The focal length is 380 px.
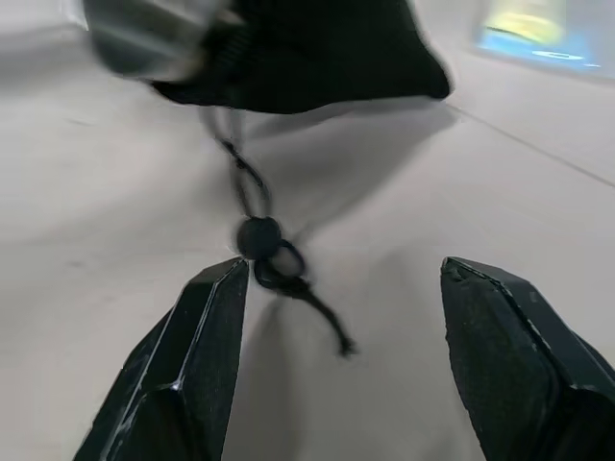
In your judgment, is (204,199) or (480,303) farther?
(204,199)

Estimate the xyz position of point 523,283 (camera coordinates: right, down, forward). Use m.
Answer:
(0.043, 0.011, 0.074)

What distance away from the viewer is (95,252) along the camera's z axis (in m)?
0.126

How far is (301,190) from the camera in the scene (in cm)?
15.4

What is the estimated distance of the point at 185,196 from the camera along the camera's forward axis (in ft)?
0.477

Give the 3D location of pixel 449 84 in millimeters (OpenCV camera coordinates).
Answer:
(72, -73, 187)

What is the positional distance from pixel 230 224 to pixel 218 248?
0.48 inches

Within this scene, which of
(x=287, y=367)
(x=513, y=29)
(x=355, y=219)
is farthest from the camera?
(x=513, y=29)

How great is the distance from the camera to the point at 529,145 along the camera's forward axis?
0.626ft

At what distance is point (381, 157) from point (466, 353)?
0.110 meters

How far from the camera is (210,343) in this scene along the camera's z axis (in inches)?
2.76

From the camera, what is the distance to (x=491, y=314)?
72mm

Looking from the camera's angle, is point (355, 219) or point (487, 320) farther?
point (355, 219)

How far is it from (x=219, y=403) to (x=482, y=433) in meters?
0.052

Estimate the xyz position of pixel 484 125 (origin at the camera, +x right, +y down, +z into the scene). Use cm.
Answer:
(9.6, -5.6, 20.0)

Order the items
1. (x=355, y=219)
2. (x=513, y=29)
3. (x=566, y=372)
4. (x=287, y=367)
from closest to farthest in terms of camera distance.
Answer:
(x=566, y=372)
(x=287, y=367)
(x=355, y=219)
(x=513, y=29)

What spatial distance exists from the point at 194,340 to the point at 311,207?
89 mm

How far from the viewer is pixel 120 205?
142mm

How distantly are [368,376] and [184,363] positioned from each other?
0.186ft

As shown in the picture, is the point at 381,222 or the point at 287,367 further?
the point at 381,222

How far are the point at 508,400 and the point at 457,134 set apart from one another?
0.154 meters

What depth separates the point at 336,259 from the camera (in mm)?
129

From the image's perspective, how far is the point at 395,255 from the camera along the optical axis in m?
0.132
